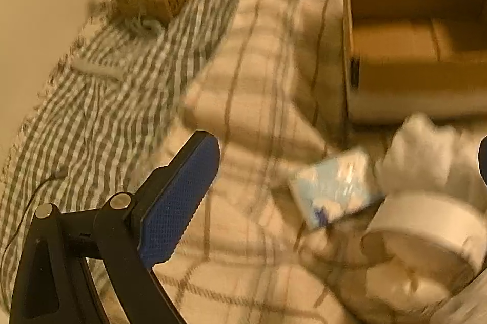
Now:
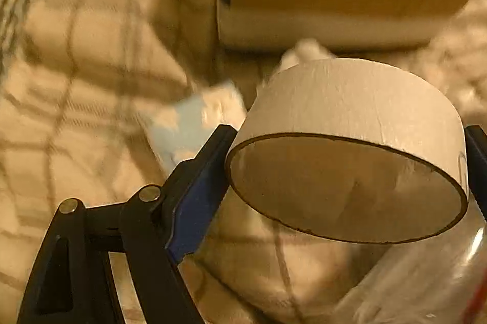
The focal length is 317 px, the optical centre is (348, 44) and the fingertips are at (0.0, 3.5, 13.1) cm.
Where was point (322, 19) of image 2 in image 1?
[433, 96]
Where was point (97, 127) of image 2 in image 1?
[247, 179]
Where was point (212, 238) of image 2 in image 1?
[336, 265]
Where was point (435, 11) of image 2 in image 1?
out of view
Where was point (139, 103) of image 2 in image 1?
[283, 163]
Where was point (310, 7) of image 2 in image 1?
[423, 87]
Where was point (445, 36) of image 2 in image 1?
out of view
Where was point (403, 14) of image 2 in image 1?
out of view
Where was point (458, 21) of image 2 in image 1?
out of view
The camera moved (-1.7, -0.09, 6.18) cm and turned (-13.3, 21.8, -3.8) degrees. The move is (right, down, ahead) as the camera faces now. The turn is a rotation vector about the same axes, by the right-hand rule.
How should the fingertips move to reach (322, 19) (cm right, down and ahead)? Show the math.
In image 1: (433, 96)
Lens distortion: too large to triangulate
Estimated depth ≈ 23.7 cm
Right of the camera = (x − centre x) × depth / focal length = (322 − 348) × 23.7 / 317 = -1.9 cm
Down from the camera = (y − centre y) × depth / focal length = (19 − 44) × 23.7 / 317 = -1.9 cm
From the fingertips = (right, down, depth) − fingertips = (-1.9, -1.9, 23.7) − (0.0, 3.5, 13.1) = (-1.9, -5.4, 10.6) cm
Between the fingers? no
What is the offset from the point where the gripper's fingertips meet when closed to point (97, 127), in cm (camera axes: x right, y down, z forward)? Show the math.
In image 1: (247, 179)
Lens distortion: too large to triangulate
Estimated depth ≈ 15.9 cm
Right of the camera ≈ -17.1 cm
Down from the camera ≈ 5.6 cm
From the fingertips = (right, down, depth) − fingertips = (-17.1, 5.6, 15.9) − (0.0, 3.5, 13.1) = (-17.1, 2.1, 2.8) cm
Between the fingers? no
